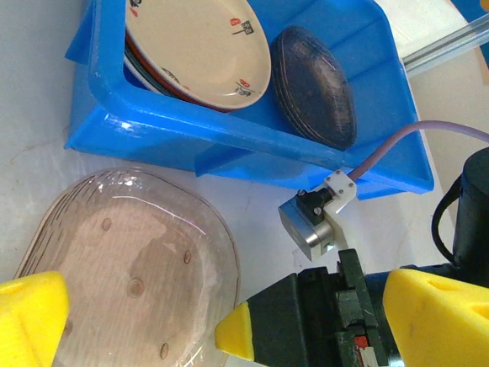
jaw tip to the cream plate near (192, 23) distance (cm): 25
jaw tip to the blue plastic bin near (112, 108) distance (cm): 9
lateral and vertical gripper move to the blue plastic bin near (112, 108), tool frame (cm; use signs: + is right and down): (-5, -3)
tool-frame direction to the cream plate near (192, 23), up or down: up
